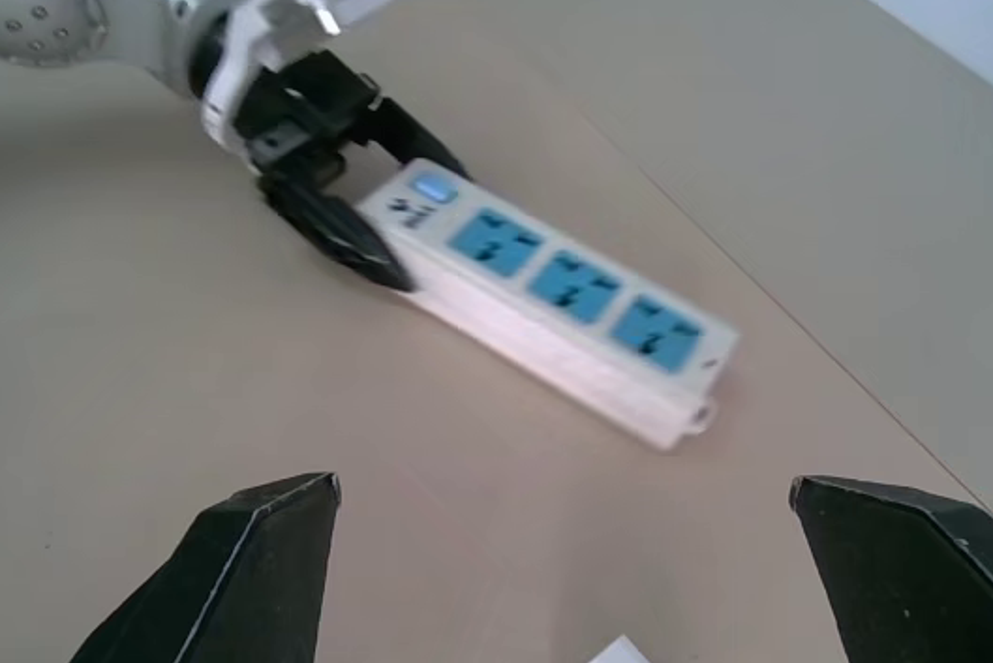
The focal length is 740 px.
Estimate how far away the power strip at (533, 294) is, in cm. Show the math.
Actual span: about 17.8 cm
Edge pixels: (368, 198), (710, 397)
Span in pixels = sqrt((710 - 368)^2 + (397 - 198)^2) = 396 px
Depth = focal length * actual span / span in pixels = 740 * 17.8 / 396 = 33.3 cm
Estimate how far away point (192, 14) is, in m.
0.313
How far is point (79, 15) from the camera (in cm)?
30.4
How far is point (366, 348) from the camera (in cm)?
33.5
